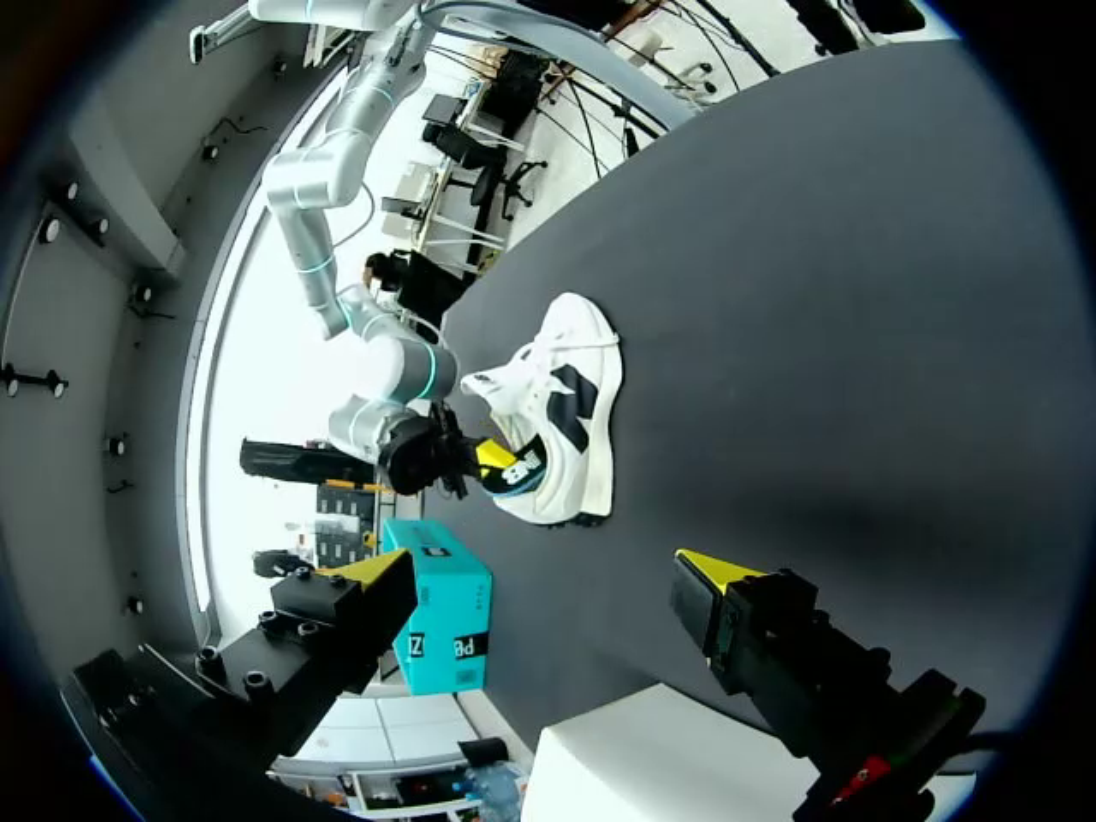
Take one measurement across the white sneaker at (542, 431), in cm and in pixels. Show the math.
Real size ≈ 23.0 cm
Opposite edges: (542, 326), (542, 523)
Size in pixels = 523 - 326 = 197 px
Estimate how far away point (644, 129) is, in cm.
103.1
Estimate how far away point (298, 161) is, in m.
0.387
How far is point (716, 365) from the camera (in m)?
0.303
